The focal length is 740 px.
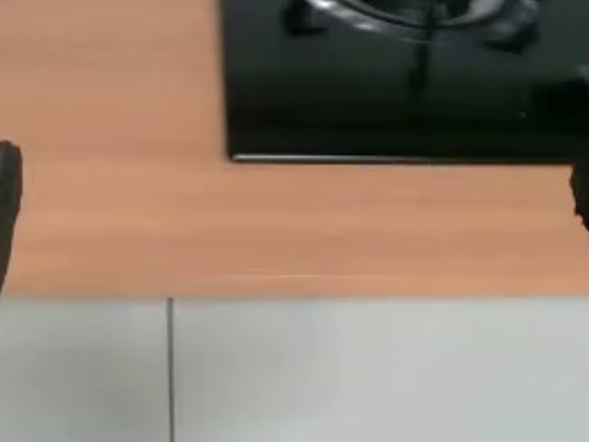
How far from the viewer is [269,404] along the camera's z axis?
51.5cm

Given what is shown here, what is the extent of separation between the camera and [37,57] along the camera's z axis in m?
0.504

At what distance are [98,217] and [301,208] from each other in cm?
11.7

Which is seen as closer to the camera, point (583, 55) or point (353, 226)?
point (353, 226)

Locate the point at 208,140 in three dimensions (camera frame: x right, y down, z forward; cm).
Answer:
(-5.5, -5.1, 46.4)

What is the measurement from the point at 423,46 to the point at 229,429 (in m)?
0.321

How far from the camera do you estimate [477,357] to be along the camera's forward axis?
0.477m

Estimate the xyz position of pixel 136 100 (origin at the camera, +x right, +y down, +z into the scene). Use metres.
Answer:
(-0.106, -0.081, 0.482)

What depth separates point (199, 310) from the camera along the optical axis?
40.4 centimetres

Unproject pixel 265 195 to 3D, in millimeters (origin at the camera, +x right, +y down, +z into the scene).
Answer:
(-18, -16, 438)

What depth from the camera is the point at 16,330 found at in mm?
404

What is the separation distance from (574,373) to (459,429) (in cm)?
11.0

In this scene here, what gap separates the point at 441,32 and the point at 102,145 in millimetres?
279

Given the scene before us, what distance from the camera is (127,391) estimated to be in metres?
0.481

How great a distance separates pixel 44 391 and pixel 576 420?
1.291 ft

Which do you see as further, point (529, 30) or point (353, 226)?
point (529, 30)

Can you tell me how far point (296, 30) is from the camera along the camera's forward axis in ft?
1.820

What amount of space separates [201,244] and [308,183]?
8.0cm

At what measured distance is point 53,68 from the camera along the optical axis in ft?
1.627

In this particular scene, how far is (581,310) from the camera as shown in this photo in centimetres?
43.7
